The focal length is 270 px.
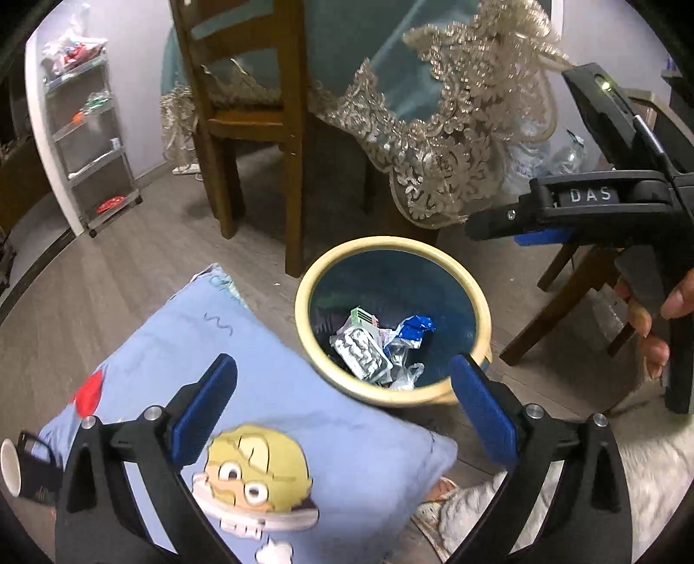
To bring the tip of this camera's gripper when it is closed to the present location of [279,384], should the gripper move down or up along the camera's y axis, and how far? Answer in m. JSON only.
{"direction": "down", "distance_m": 0.080}

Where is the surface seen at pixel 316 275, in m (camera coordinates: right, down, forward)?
(-0.038, -0.012, 0.362)

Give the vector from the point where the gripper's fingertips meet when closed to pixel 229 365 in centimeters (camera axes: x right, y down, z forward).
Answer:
(-4.9, 0.1, -2.6)

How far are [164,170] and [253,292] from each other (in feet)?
3.83

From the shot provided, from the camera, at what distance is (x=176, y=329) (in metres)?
0.32

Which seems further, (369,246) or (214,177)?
(214,177)

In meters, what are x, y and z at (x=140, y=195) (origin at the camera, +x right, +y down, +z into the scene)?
(-1.085, -0.475, 1.057)

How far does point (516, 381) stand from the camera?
518mm

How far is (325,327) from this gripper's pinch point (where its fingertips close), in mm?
323

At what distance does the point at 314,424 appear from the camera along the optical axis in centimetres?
25.6

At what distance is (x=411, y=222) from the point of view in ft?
1.46

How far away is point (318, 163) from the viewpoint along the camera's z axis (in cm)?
120.2

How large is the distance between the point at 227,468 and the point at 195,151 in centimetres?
87.3

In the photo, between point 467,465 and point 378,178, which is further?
point 378,178

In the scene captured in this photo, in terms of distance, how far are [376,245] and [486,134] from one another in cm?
23.9

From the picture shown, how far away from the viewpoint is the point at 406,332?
42.2 centimetres

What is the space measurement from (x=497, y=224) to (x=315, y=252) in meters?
0.68

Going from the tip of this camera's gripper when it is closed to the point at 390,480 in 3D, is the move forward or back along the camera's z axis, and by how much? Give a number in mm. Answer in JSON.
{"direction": "forward", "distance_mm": 85}

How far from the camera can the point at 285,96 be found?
38.7 centimetres

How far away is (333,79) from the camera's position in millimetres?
358

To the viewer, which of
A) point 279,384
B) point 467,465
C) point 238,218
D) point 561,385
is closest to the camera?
point 279,384

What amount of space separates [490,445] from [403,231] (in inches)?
17.04

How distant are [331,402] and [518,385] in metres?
0.51

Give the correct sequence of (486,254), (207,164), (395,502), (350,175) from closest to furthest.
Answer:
(395,502)
(207,164)
(486,254)
(350,175)

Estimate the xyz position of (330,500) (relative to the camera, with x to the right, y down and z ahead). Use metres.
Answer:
(-0.014, 0.215, 0.202)

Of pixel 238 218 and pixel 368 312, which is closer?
pixel 368 312

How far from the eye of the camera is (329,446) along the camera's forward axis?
0.792 ft
